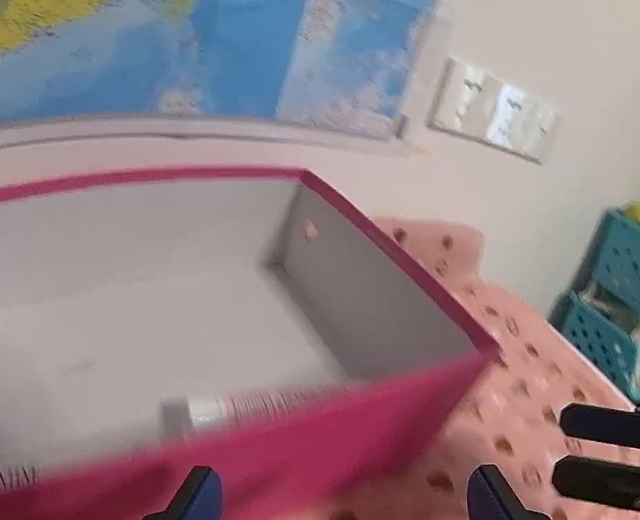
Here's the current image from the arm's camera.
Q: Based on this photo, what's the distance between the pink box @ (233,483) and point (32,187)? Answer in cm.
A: roughly 25.0 cm
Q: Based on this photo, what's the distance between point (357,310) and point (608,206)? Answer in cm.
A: roughly 73.9 cm
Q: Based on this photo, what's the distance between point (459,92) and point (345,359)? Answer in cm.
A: roughly 32.8 cm
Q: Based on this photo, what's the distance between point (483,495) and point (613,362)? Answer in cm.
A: roughly 88.9 cm
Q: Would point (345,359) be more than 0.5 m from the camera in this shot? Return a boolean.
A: False
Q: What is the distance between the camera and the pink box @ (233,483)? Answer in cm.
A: 15.1 cm from the camera.
